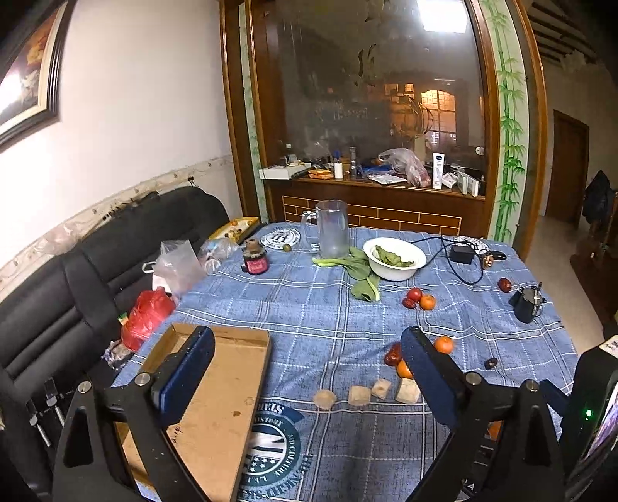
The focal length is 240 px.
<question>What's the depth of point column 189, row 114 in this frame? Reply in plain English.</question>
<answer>The distance from the camera to point column 189, row 114 is 126.8 cm.</answer>
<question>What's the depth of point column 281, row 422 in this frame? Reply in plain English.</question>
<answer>The distance from the camera to point column 281, row 422 is 26.7 cm.</answer>
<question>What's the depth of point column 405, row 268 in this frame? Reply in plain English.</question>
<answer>The distance from the camera to point column 405, row 268 is 46.4 cm.</answer>
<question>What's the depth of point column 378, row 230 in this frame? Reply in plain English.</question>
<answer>The distance from the camera to point column 378, row 230 is 75.0 cm.</answer>
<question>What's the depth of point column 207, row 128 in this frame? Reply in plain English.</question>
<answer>The distance from the camera to point column 207, row 128 is 143.3 cm.</answer>
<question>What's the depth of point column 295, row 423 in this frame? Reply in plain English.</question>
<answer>The distance from the camera to point column 295, row 423 is 26.6 cm.</answer>
